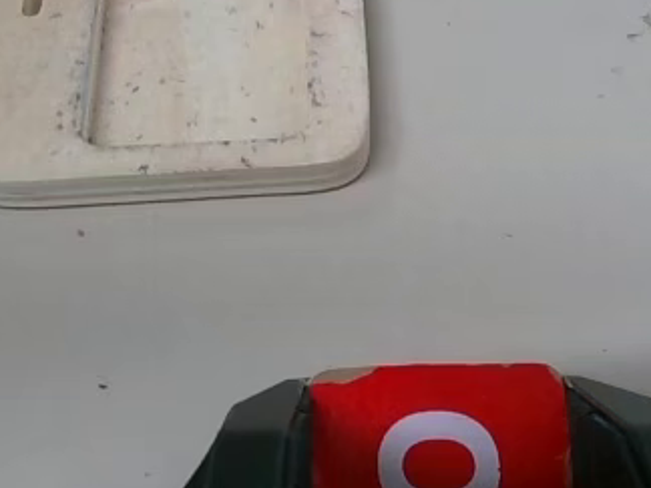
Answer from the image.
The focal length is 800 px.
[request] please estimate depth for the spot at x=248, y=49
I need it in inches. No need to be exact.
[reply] 5
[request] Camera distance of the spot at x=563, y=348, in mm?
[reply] 106
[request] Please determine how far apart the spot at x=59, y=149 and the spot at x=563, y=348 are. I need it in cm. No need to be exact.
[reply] 7
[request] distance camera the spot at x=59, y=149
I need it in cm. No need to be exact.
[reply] 11
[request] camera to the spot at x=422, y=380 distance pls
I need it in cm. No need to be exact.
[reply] 9
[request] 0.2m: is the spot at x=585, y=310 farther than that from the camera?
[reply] No
